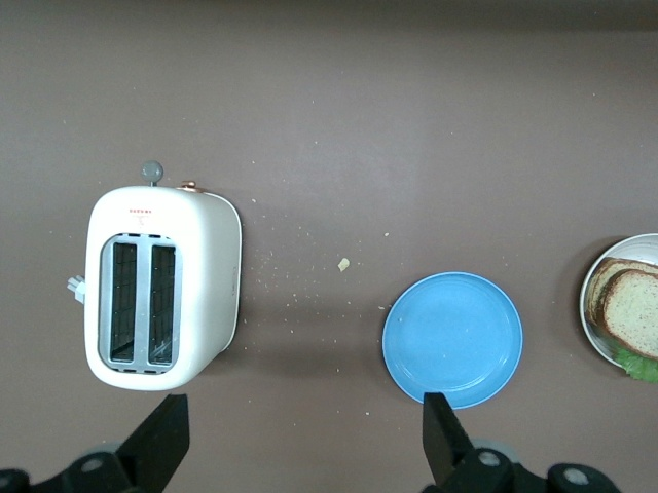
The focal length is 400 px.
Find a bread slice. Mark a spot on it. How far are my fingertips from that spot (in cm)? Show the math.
Where the fingertips would meet: pixel (307, 401), depth ≈ 16.4 cm
Bread slice: pixel (627, 317), depth ≈ 54.4 cm
Ahead = object depth − fingertip depth = 54.4 − 16.4 = 38.0 cm
Right of the fingertips ≈ 41.7 cm
Down from the fingertips ≈ 3.0 cm
Straight-line distance = √(ahead² + right² + down²) = √(38.0² + 41.7² + 3.0²) = 56.5 cm
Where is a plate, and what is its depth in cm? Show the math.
Location: (453, 333)
Opposite edges: (385, 326), (522, 351)
Size in the image = √((522 − 385)² + (351 − 326)²) = 139 px
True size ≈ 19.6 cm
Depth = focal length × true size / size in the image = 400 × 19.6 / 139 = 56.4 cm
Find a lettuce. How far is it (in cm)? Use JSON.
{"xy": [643, 369], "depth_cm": 55.8}
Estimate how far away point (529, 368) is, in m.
0.584
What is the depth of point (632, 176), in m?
0.564
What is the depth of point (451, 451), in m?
0.113
